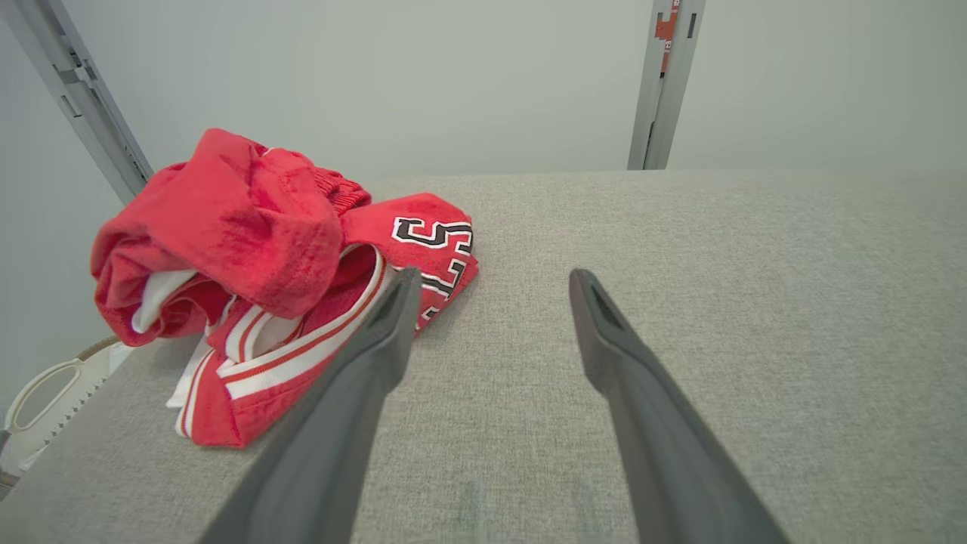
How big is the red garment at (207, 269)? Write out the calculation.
Real span ≈ 12.6 cm
Opposite edges: (176, 335), (267, 148)
Span in pixels = √((267 - 176)² + (335 - 148)²) = 208 px
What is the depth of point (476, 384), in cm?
20.3
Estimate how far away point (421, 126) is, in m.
0.672
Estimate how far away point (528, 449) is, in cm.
17.6
